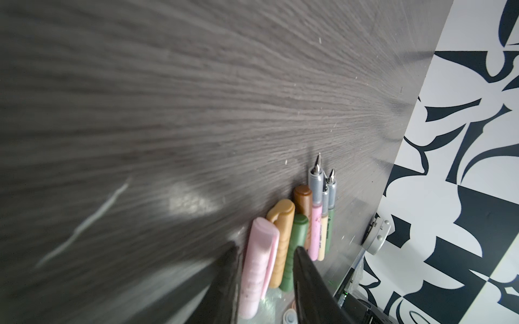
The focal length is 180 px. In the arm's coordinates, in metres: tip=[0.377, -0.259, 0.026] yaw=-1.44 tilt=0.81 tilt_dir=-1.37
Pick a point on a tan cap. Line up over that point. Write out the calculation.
Tan cap: pixel (282, 230)
Going straight down, the gripper lands at: (263, 258)
Gap right in the picture: about 0.017 m
Gap up in the picture: about 0.005 m
Picture right, in the arm's axes = (cos(yaw), sin(yaw)) = (cos(-1.44), sin(-1.44)) = (0.130, -0.991)
Picture up, in the arm's axes = (-sin(yaw), cos(yaw)) = (0.991, 0.130)
Move = gap right * picture right + gap up * picture up = 0.017 * (0.130, -0.991) + 0.005 * (0.991, 0.130) = (0.007, -0.016) m
Goal = tip + move = (0.377, -0.259) + (0.007, -0.016) = (0.384, -0.275) m
Length of the move = sqrt(0.007^2 + (-0.016)^2) = 0.017 m
Lined up before moving (within 0.02 m)? 0.017 < 0.02, so yes
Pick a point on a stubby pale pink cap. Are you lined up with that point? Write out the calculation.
Stubby pale pink cap: pixel (260, 260)
Going straight down, the gripper lands at: (263, 258)
Gap right in the picture: about -0.001 m
Gap up in the picture: about -0.002 m
Picture right, in the arm's axes = (cos(yaw), sin(yaw)) = (cos(-1.44), sin(-1.44)) = (0.130, -0.991)
Picture up, in the arm's axes = (-sin(yaw), cos(yaw)) = (0.991, 0.130)
Move = gap right * picture right + gap up * picture up = -0.001 * (0.130, -0.991) + (-0.002) * (0.991, 0.130) = (-0.002, 0.001) m
Goal = tip + move = (0.377, -0.259) + (-0.002, 0.001) = (0.375, -0.258) m
Length of the move = sqrt((-0.002)^2 + 0.001^2) = 0.002 m
Lined up (within 0.02 m)? 0.002 < 0.02, so yes
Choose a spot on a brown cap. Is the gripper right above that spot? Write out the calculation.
Brown cap: pixel (303, 196)
Going straight down, the gripper lands at: (263, 258)
Gap right in the picture: about 0.041 m
Gap up in the picture: about 0.014 m
Picture right, in the arm's axes = (cos(yaw), sin(yaw)) = (cos(-1.44), sin(-1.44)) = (0.130, -0.991)
Picture up, in the arm's axes = (-sin(yaw), cos(yaw)) = (0.991, 0.130)
Move = gap right * picture right + gap up * picture up = 0.041 * (0.130, -0.991) + 0.014 * (0.991, 0.130) = (0.019, -0.039) m
Goal = tip + move = (0.377, -0.259) + (0.019, -0.039) = (0.396, -0.298) m
Length of the move = sqrt(0.019^2 + (-0.039)^2) = 0.043 m
Lined up (within 0.02 m)? 0.043 >= 0.02, so no
